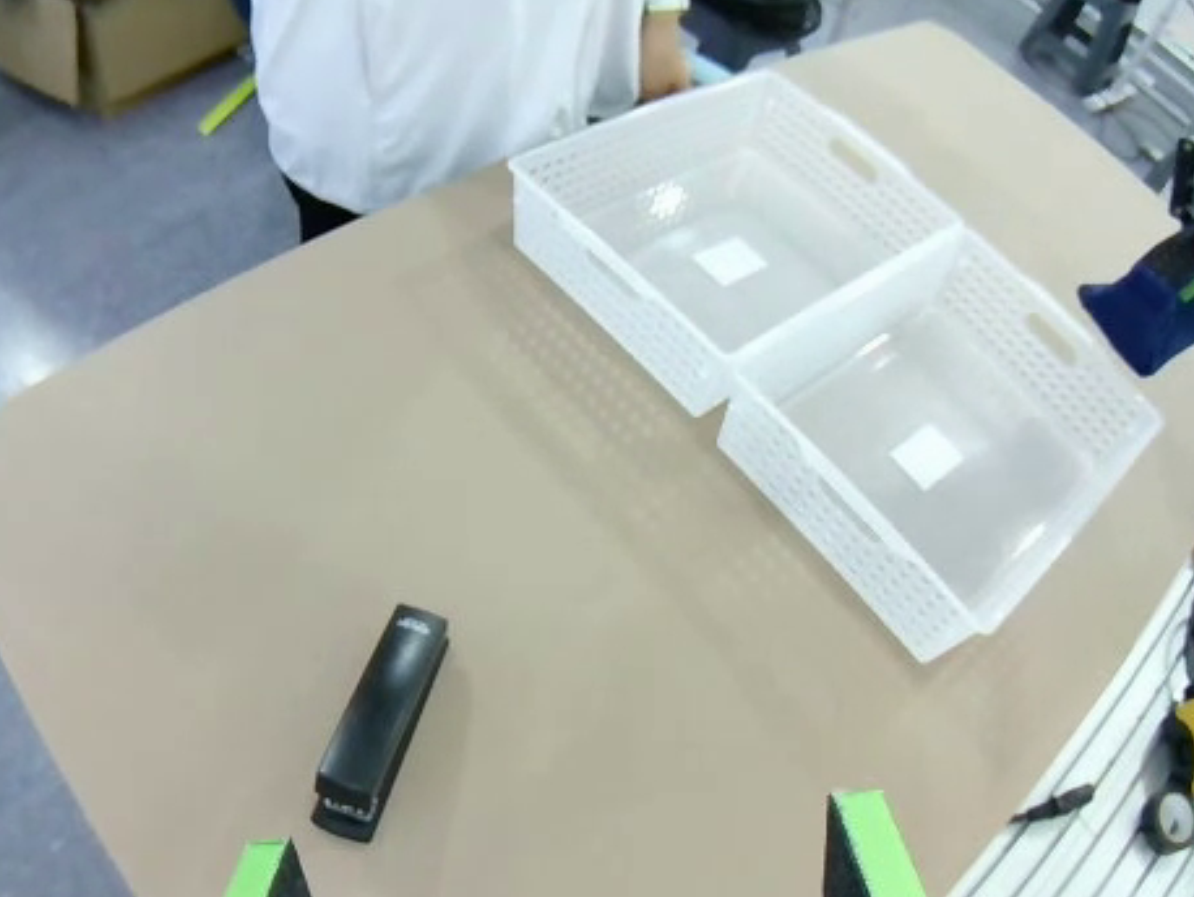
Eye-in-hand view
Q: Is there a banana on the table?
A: No, there is no banana on the table.
Q: Please work out how wide the stapler located at (384, 723) is. Give it in cm. Round it.
A: 4
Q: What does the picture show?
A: A robot gripper's view of a tan table with a black stapler and two white plastic baskets, with a person in a white top standing beside it.
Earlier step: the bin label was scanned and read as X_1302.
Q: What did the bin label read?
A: X_1302
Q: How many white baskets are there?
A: There are two white baskets.
